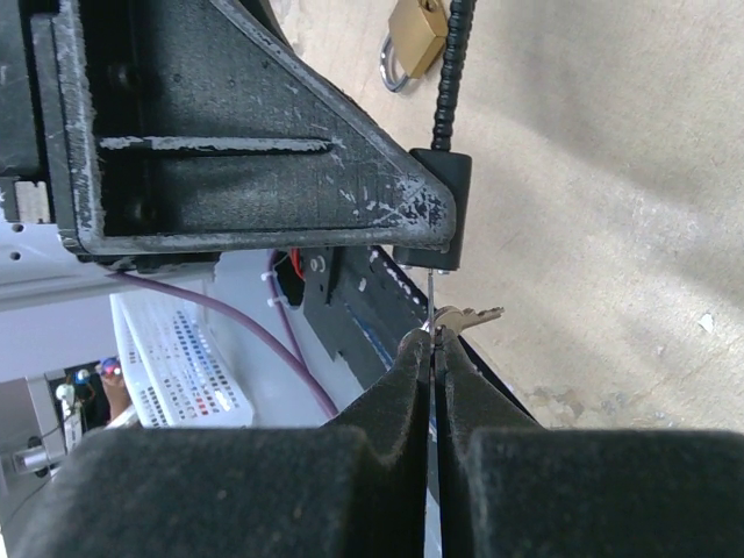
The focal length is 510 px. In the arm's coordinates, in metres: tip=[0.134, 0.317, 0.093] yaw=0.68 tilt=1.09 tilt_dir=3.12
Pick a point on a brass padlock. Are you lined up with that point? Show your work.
Brass padlock: at (416, 22)
Spot straight below the gripper: (613, 291)
Error right in the image ≈ -0.113 m
Error up in the image ≈ 0.110 m
Image right, in the arm's axes = (cos(yaw), sin(yaw)) = (cos(0.68), sin(0.68)) = (0.778, 0.629)
Image up, in the arm's axes = (-sin(yaw), cos(yaw)) = (-0.629, 0.778)
Move = error right × image right + error up × image up = -0.113 × (0.778, 0.629) + 0.110 × (-0.629, 0.778) = (-0.157, 0.015) m
Goal = tip + move = (0.134, 0.317) + (-0.157, 0.015) = (-0.023, 0.332) m
Distance to move = √((-0.157)² + 0.015²) = 0.158 m
Lined up (within 0.02 m)? 0.158 ≥ 0.02, so no
